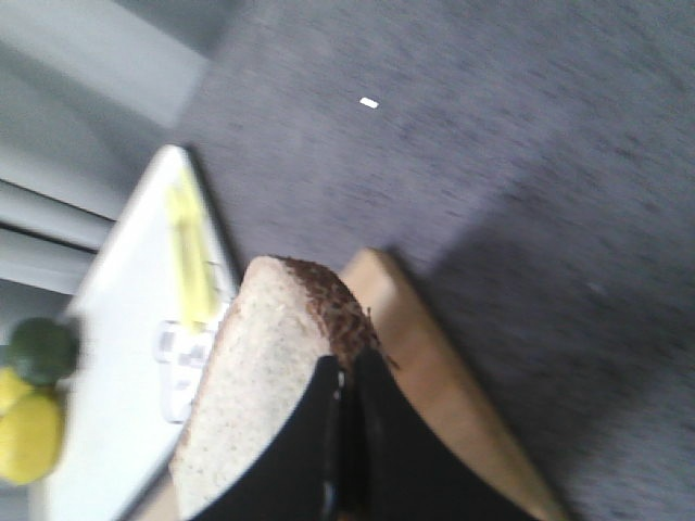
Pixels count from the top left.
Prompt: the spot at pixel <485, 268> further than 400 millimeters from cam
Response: no

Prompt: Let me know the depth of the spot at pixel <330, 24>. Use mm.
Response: 396 millimeters

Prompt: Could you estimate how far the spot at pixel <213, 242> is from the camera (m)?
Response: 0.424 meters

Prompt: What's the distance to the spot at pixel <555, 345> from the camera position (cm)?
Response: 21.3 centimeters

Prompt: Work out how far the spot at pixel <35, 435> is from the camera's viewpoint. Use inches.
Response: 21.0 inches

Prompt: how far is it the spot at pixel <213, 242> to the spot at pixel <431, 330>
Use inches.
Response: 9.2 inches

